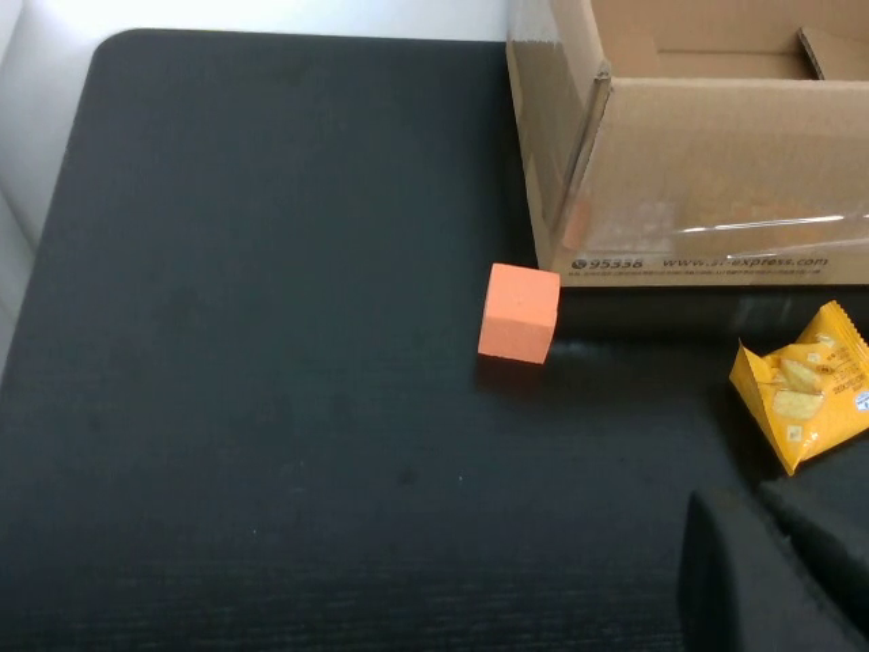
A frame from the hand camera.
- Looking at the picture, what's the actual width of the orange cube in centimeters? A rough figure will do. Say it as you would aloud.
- four centimetres
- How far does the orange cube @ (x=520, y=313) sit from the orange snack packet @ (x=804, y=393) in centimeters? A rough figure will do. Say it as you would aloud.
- fifteen centimetres
